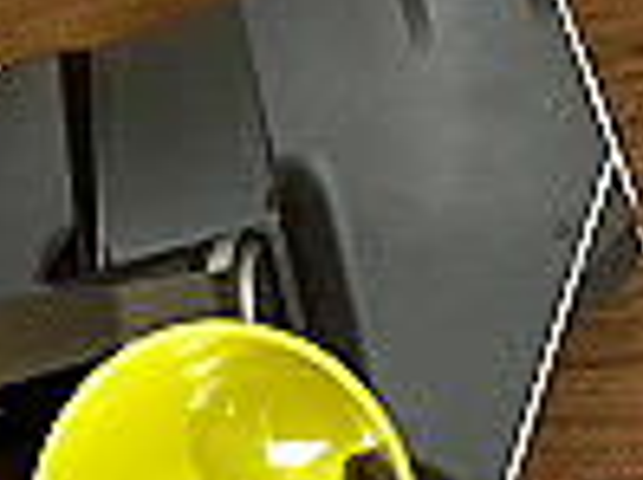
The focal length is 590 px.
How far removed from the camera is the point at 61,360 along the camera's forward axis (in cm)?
23.9

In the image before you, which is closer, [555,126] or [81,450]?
[81,450]

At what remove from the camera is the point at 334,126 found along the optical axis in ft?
1.467

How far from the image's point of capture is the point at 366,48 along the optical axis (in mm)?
451

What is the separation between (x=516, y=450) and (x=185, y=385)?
27.2cm

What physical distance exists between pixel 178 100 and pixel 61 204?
14.2 centimetres

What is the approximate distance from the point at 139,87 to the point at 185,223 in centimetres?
15.6

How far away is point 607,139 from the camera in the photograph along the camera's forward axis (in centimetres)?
38.9

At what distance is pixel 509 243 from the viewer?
0.393 meters

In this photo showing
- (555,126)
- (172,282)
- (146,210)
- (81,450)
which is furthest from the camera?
(146,210)

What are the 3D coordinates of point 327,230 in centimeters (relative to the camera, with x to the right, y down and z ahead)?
(0.5, -0.7, 43.0)

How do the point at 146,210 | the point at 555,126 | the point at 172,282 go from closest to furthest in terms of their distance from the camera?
the point at 172,282
the point at 555,126
the point at 146,210

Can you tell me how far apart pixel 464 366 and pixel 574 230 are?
4.48 inches

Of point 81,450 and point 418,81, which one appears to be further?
point 418,81

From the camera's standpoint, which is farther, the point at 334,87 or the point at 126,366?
the point at 334,87

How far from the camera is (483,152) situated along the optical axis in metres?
0.412

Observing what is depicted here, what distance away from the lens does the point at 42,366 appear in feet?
0.753

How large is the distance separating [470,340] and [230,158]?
0.830 ft

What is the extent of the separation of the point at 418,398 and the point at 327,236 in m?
0.128

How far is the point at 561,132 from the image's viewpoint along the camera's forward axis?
399mm

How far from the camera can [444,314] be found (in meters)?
0.397

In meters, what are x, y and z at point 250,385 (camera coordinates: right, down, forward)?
(-0.020, 0.042, 0.168)

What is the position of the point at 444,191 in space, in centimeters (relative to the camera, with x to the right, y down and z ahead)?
(8.6, -3.5, 41.4)
